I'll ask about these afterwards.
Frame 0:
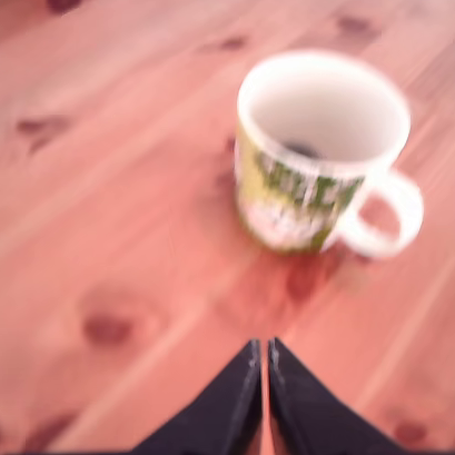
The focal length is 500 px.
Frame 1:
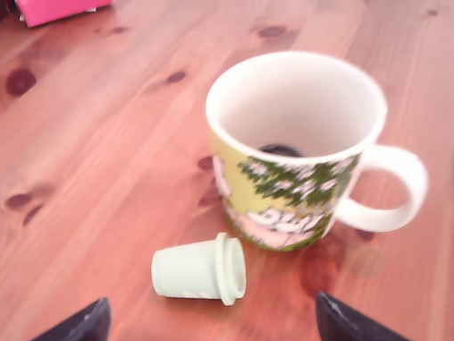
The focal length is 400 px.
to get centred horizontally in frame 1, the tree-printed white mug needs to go left.
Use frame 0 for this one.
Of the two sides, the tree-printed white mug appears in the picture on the right.
